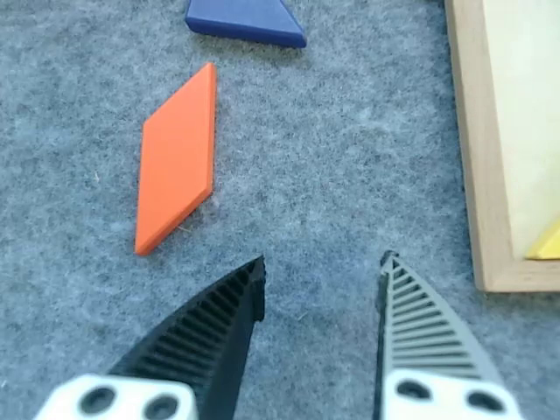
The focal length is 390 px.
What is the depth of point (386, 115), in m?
0.141
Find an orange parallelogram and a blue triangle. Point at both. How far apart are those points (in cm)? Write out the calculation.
Orange parallelogram: at (178, 137), depth ≈ 14.1 cm
Blue triangle: at (261, 21), depth ≈ 14.4 cm
Offset across the image ≈ 5.2 cm
Depth offset = 14.4 - 14.1 = 0.3 cm
Total distance = √(offset across the image² + depth offset²) = √(5.2² + 0.3²) = 5.2 cm
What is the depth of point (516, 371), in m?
0.124
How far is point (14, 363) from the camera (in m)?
0.144
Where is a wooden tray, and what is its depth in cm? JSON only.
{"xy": [504, 41], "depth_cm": 13.8}
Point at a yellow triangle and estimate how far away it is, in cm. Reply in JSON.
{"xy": [545, 248], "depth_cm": 12.0}
